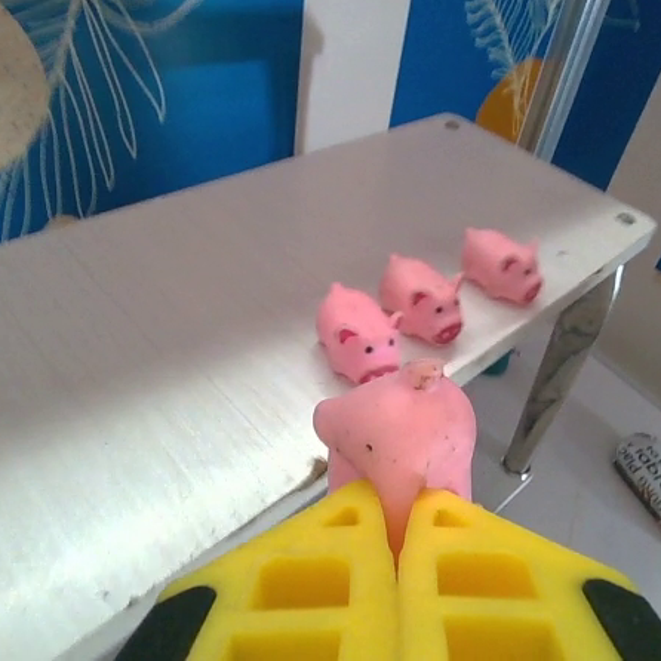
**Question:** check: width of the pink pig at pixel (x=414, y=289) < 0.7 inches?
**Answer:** Nope.

